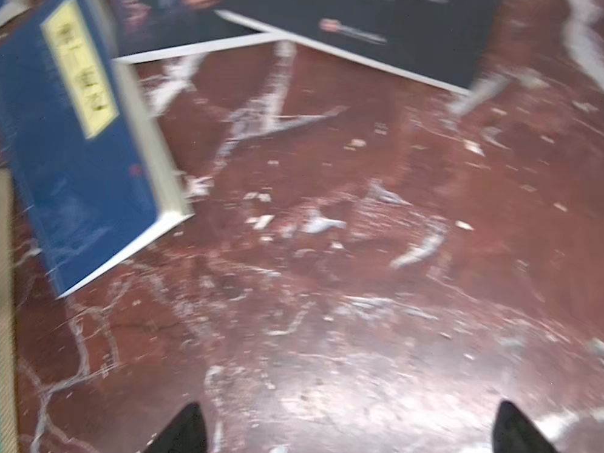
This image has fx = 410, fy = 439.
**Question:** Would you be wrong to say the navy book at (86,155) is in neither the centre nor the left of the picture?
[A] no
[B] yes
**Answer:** [B] yes

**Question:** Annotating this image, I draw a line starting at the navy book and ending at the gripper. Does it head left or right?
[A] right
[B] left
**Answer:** [A] right

